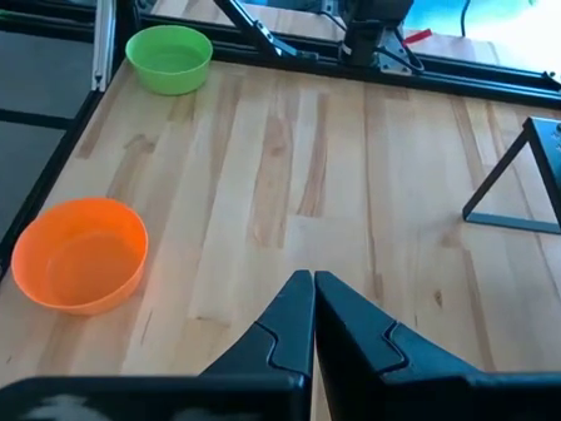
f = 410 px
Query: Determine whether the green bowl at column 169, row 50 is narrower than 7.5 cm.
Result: No.
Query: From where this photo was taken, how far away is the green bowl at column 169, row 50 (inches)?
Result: 24.5 in.
